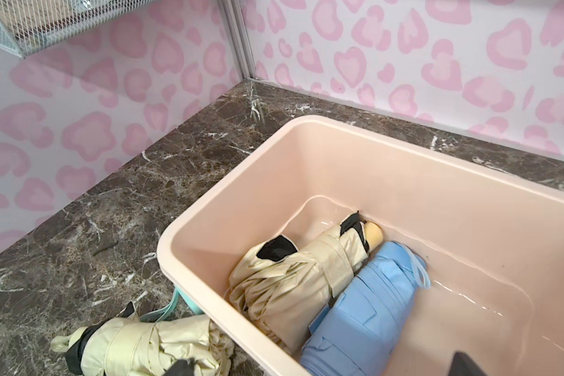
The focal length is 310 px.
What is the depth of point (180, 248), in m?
0.258
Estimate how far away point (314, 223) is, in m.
0.396
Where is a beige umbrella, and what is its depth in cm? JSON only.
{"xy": [296, 277], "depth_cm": 29.6}
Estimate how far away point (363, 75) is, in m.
0.608
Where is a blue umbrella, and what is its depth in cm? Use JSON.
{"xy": [363, 320], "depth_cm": 28.8}
